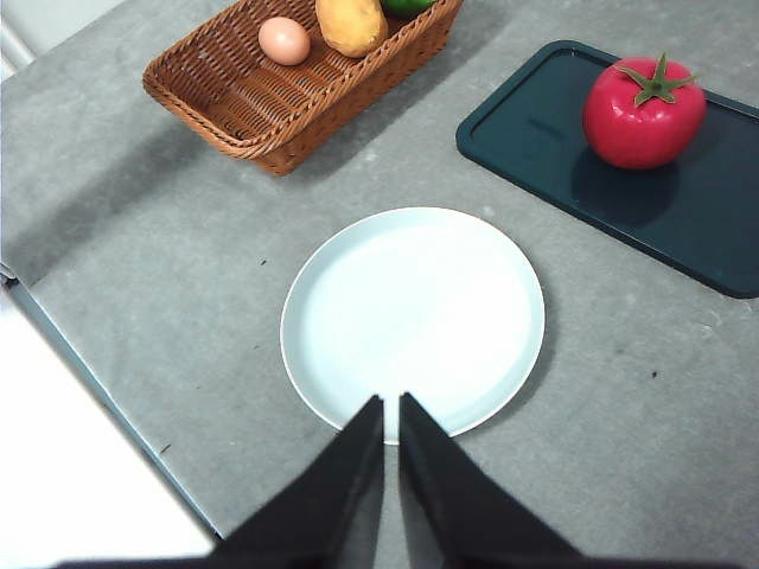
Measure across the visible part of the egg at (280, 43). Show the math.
True size ≈ 4.4 cm
Endpoints: (268, 56), (299, 25)
Apparent size = √((299 − 268)² + (56 − 25)²) = 44 px
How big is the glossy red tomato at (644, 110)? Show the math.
True size ≈ 7.8 cm
Endpoints: (644, 57), (644, 168)
Apparent size = 168 − 57 = 111 px
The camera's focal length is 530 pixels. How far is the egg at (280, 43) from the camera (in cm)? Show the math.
Depth = focal length × true size ÷ apparent size = 530 × 4.4 ÷ 44 = 53.0 cm
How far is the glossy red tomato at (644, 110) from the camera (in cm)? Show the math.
Depth = focal length × true size ÷ apparent size = 530 × 7.8 ÷ 111 = 37.2 cm
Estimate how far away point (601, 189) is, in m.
0.413
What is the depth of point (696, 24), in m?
0.492
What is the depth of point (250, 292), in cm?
43.1
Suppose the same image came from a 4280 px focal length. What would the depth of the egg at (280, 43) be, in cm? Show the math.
Depth = focal length × true size ÷ apparent size = 4280 × 4.4 ÷ 44 = 428.0 cm
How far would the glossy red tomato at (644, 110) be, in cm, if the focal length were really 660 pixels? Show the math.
Depth = focal length × true size ÷ apparent size = 660 × 7.8 ÷ 111 = 46.4 cm
